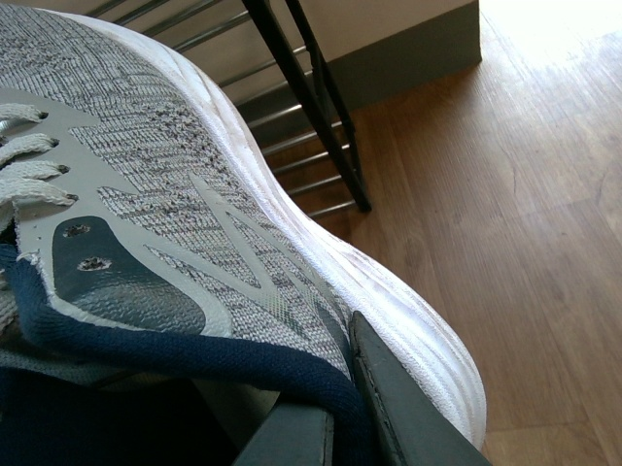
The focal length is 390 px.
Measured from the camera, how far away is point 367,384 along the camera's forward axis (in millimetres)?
73

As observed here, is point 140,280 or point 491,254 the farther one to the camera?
point 491,254

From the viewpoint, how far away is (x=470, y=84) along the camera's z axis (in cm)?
67.4

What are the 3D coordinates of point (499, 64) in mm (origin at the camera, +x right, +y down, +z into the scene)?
(328, -303, 671)

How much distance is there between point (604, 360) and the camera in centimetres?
45.9

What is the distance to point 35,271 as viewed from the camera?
71 mm

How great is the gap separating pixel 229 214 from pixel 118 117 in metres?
0.053

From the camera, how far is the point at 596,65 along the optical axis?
60.3 cm

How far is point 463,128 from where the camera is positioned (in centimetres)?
63.7

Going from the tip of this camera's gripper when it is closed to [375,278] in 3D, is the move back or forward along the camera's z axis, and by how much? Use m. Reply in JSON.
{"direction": "forward", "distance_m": 0.035}

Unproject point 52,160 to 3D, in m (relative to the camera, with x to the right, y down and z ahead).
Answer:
(-0.068, -0.020, 0.101)

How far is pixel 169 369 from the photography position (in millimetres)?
62

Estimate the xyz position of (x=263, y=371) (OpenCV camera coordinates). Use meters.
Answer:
(-0.008, 0.022, 0.063)

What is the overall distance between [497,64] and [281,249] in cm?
72.9

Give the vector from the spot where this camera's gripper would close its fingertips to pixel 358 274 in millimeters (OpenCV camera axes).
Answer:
(8, -10, 32)

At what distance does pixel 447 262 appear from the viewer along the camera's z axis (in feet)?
1.824

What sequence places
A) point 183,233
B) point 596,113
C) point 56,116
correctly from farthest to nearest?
point 596,113, point 56,116, point 183,233

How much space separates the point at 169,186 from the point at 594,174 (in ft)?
2.032

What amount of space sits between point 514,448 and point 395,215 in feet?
1.133

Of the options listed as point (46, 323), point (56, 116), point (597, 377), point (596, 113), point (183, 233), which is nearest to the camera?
point (46, 323)

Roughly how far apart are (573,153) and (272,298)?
2.078 ft

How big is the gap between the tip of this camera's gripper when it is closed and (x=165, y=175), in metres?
0.063

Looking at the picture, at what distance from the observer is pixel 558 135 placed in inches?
22.72

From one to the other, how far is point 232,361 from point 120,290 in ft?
0.078

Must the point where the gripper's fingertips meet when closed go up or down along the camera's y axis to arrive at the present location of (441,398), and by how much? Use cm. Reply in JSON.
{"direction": "down", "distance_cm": 2.3}

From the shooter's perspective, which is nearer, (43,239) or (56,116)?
(43,239)

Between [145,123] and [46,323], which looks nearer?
[46,323]
